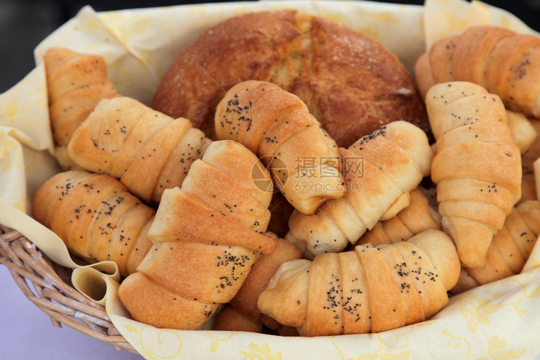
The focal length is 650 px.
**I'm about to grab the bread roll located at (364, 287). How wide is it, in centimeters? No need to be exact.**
around 5 cm

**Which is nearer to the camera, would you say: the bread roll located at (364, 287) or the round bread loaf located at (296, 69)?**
the bread roll

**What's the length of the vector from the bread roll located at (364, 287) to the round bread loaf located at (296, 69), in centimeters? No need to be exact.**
around 18 cm

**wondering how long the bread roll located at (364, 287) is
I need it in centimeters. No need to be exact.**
around 12 cm

